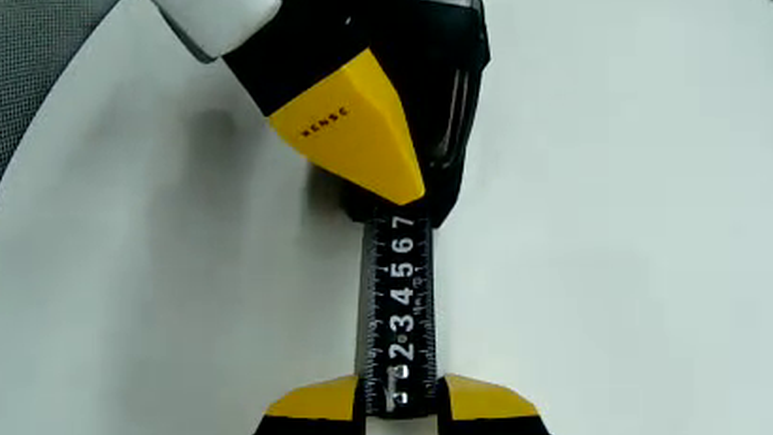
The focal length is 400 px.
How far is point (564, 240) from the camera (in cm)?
16.3
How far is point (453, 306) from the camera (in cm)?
14.5
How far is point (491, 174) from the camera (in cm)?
18.0
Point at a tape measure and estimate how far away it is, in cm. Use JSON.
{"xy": [400, 289], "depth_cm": 12.8}
